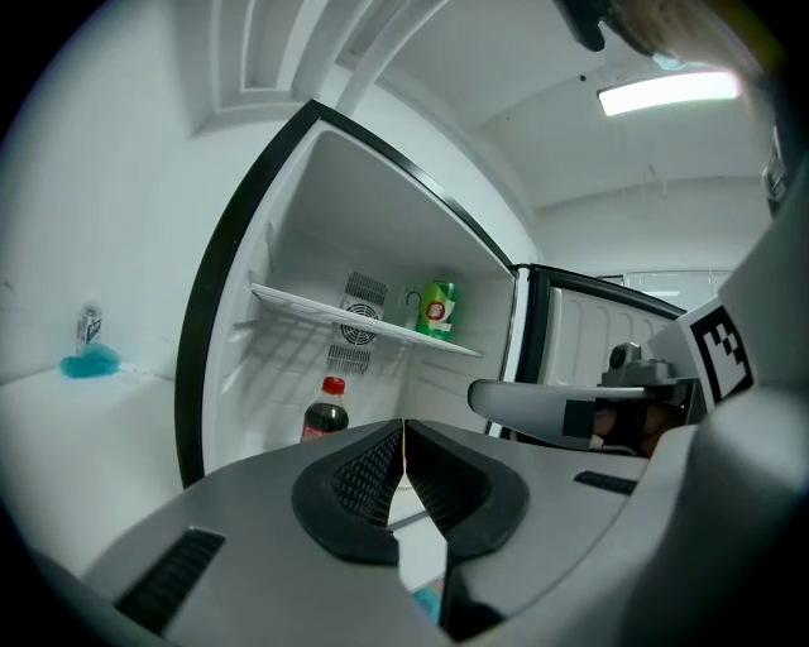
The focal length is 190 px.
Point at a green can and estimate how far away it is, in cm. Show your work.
Pixel: (439, 300)
Edges: (422, 305), (452, 312)
Size in the image = √((452 − 422)² + (312 − 305)²) = 31 px
Physical size ≈ 5.5 cm
Distance from the camera = focal length × physical size / size in the image = 190 × 5.5 / 31 = 33.7 cm
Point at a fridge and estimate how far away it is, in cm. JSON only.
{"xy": [326, 245], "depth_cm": 32.3}
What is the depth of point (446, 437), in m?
0.08
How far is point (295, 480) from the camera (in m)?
0.05
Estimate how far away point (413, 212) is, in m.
0.22
